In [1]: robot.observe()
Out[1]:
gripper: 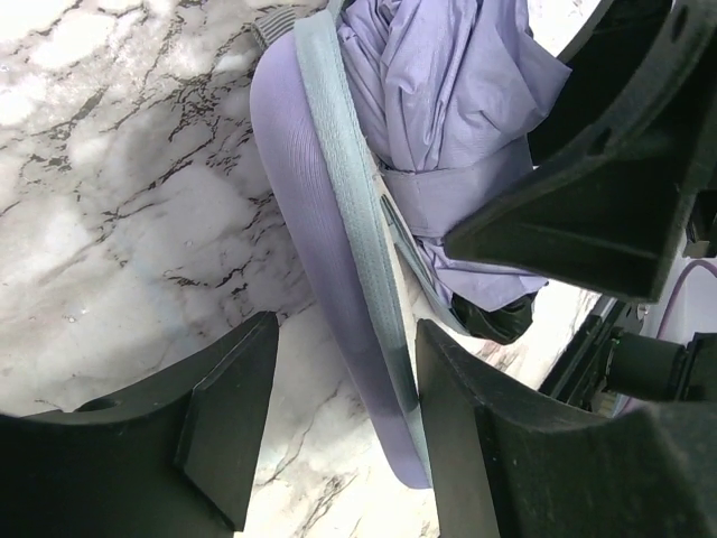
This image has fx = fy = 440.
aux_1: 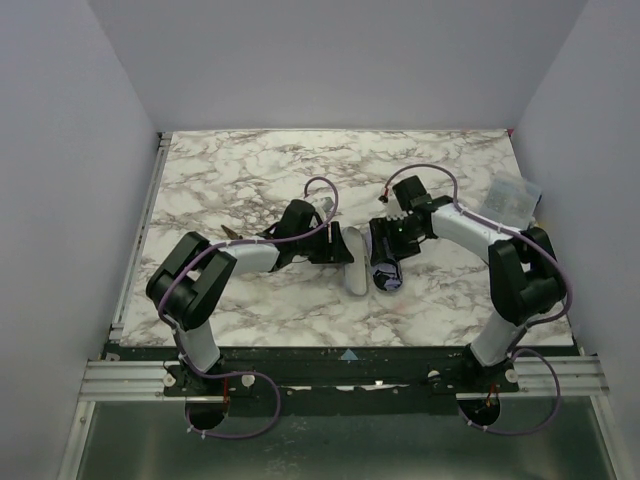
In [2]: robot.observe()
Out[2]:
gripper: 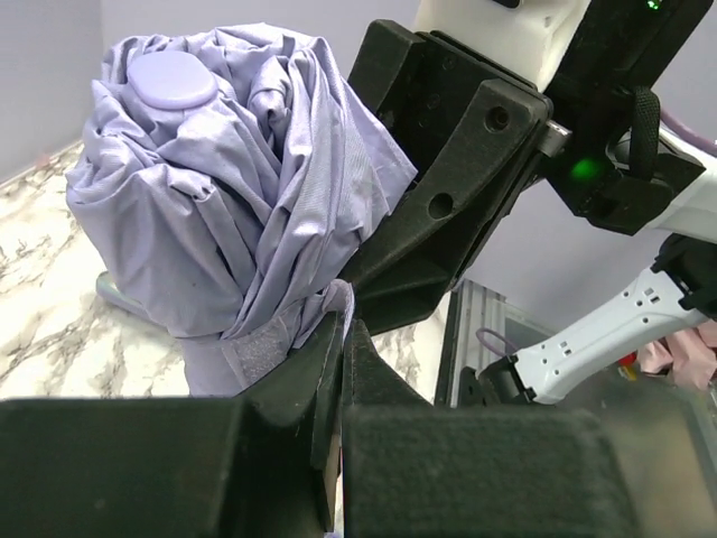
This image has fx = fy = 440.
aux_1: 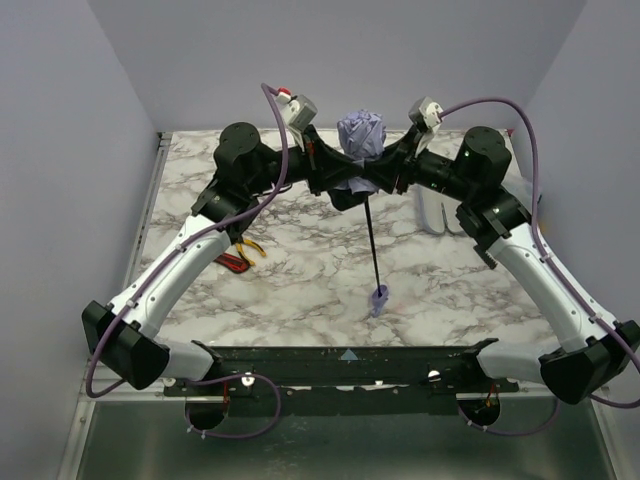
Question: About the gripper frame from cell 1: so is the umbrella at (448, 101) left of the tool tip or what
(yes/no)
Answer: no

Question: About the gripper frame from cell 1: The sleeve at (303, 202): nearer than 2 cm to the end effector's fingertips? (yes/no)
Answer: no

